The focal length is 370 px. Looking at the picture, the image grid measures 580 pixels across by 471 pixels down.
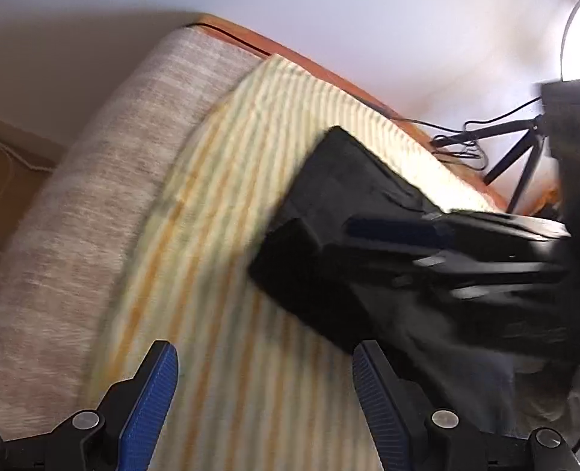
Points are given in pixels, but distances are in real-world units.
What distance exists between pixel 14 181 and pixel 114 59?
27.2 cm

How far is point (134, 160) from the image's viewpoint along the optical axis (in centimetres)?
18.9

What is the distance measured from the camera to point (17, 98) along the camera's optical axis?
1.513 ft

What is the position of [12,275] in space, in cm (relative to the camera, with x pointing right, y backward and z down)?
(-12.1, -12.8, 1.6)

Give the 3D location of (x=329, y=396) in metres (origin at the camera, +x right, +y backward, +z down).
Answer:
(0.020, -0.168, 0.078)

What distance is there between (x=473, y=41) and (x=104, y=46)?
1.637ft

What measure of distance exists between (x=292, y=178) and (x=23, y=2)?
47.7cm

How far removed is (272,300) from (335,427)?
0.231 feet

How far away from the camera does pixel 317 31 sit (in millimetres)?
417

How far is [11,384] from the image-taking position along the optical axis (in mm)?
99

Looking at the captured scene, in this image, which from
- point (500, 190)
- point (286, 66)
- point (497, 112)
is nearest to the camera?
point (286, 66)

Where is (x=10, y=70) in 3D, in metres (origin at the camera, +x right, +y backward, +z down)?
(-0.433, -0.418, -0.269)

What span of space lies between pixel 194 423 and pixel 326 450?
6.4 centimetres

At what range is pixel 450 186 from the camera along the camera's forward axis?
41.7 cm

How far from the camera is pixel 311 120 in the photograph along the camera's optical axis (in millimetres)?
317

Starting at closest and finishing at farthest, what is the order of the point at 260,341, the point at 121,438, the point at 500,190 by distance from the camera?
the point at 121,438
the point at 260,341
the point at 500,190

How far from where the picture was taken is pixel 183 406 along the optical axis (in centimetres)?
12.9

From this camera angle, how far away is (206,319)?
0.157 m

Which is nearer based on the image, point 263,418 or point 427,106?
point 263,418

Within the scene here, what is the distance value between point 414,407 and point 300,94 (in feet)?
1.029

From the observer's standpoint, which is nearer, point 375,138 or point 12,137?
point 375,138

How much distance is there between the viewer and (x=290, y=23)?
1.340ft
